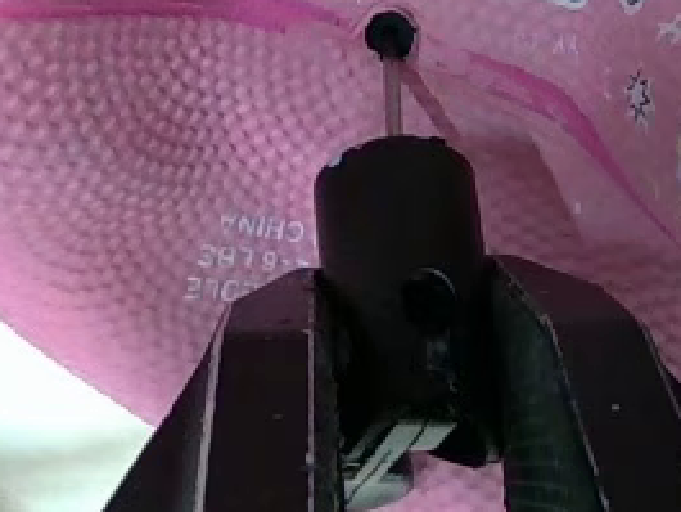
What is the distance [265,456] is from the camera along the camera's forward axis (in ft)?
0.222

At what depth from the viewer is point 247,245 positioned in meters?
0.117

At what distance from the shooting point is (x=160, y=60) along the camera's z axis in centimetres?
11.1

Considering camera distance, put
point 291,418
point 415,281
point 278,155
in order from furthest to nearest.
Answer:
point 278,155 > point 415,281 > point 291,418

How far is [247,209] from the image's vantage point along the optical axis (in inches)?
4.62

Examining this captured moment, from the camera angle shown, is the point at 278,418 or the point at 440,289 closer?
the point at 278,418

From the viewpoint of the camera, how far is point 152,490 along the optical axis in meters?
0.068

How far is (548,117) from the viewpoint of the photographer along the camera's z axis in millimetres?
119

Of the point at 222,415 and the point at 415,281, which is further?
the point at 415,281

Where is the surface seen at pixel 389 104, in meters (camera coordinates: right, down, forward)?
(0.006, -0.018, 0.120)

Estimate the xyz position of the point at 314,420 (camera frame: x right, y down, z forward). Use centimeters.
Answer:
(-0.2, 1.1, 7.1)

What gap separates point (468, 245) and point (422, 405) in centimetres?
1.7

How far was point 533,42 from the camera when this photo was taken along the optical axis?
11.6 centimetres

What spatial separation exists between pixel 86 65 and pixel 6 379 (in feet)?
0.265

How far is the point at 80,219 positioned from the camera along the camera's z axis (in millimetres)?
108

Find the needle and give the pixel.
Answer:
(389,101)

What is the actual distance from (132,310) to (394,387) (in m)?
0.035
